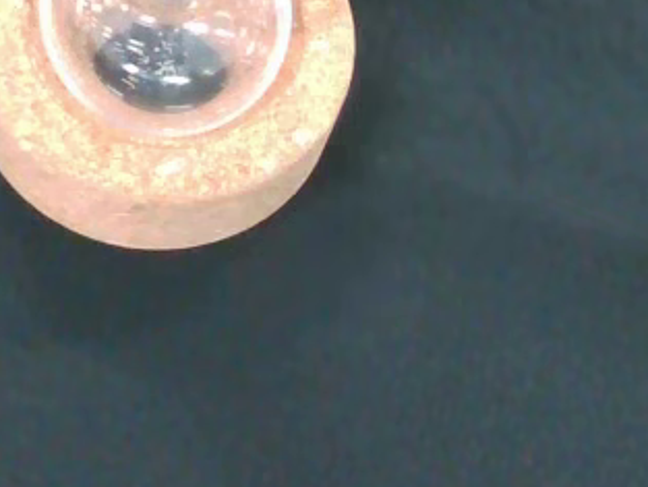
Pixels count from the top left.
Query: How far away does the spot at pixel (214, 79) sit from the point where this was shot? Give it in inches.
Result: 10.0 inches.
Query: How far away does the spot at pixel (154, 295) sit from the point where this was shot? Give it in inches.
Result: 10.7 inches.
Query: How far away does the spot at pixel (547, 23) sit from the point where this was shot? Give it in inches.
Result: 12.3 inches.
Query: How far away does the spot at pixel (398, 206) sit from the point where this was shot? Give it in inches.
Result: 11.3 inches.
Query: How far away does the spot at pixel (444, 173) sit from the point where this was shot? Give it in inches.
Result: 11.5 inches.
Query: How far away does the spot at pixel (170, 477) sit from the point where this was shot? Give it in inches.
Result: 10.2 inches.
